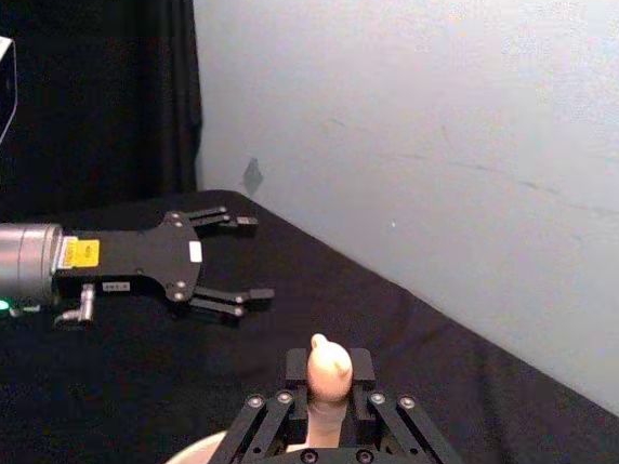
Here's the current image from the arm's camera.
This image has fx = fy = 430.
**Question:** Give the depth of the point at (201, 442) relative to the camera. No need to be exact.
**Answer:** 25 cm

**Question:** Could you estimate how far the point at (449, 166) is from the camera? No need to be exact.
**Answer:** 46 cm

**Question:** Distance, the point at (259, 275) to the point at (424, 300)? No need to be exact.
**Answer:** 21 cm

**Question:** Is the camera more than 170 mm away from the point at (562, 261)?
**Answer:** yes

